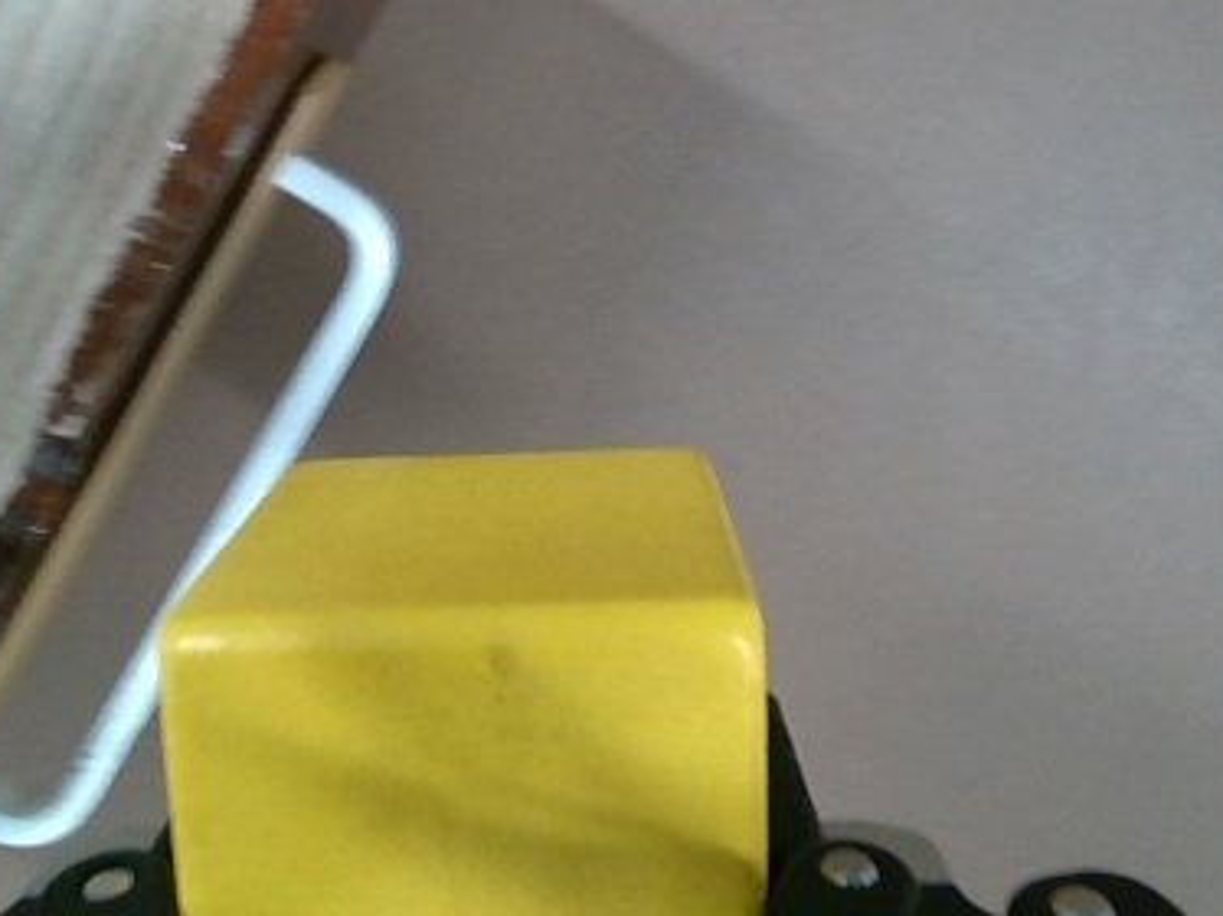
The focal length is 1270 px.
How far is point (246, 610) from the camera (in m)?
0.111
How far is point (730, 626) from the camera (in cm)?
11.1
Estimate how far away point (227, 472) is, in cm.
41.7
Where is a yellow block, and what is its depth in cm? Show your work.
Pixel: (465, 682)
Edge pixels: (168, 762), (763, 762)
Apparent size = 763 - 168 = 595 px
Actual size: about 5.2 cm
Depth = focal length * actual size / apparent size = 1270 * 5.2 / 595 = 11.1 cm
